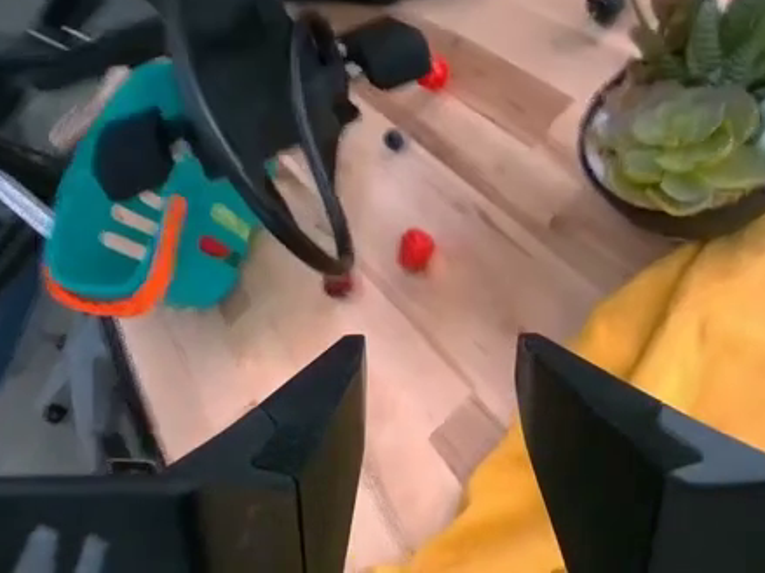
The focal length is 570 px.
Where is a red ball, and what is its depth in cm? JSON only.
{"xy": [415, 242], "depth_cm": 37.6}
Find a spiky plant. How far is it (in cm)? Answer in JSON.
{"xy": [710, 42], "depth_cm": 23.1}
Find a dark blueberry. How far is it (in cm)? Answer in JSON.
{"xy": [605, 4], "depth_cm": 36.9}
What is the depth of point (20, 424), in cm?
216.0
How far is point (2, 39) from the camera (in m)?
0.94
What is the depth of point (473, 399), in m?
0.33
